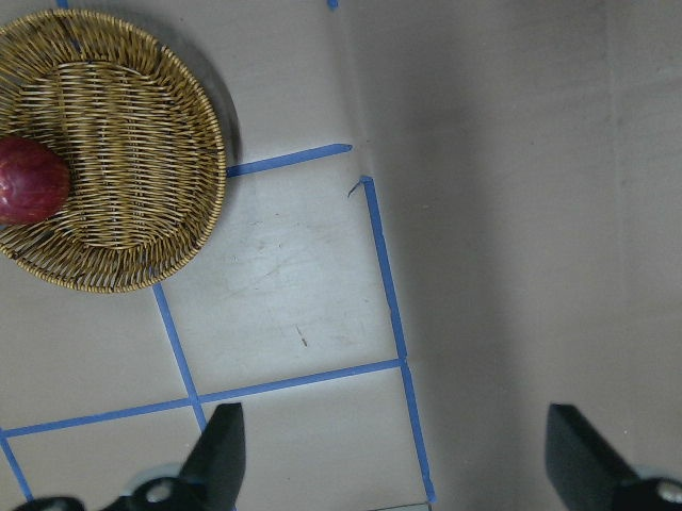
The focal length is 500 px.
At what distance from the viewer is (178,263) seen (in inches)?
18.37

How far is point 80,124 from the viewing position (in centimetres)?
46.3

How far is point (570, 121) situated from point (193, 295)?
409mm

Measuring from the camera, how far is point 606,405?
552 mm

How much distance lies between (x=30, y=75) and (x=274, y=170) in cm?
23.3

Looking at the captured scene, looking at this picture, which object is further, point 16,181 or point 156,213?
point 156,213

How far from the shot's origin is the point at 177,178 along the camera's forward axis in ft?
1.566

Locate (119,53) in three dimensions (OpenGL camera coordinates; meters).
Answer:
(-0.204, 0.179, -0.440)

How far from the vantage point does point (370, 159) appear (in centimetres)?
47.7

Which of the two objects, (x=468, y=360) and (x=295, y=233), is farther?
(x=468, y=360)

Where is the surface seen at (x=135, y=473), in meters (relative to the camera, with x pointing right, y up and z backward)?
(-0.252, -0.257, -0.584)

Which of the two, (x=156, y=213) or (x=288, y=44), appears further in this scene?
(x=156, y=213)

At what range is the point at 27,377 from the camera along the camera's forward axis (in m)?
0.546

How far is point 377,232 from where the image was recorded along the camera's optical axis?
1.635 ft

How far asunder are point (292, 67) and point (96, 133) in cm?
19.5

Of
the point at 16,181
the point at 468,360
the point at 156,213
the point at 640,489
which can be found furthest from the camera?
the point at 468,360

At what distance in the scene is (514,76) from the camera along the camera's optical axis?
1.491ft

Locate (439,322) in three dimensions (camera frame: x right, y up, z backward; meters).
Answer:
(0.094, -0.071, -0.525)

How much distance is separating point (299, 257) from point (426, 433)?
0.251m

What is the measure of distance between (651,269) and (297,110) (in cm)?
39.1

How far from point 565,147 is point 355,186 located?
203mm

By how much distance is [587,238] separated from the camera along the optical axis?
1.639 ft

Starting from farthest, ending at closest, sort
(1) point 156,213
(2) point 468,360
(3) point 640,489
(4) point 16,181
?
(2) point 468,360 > (1) point 156,213 > (4) point 16,181 > (3) point 640,489
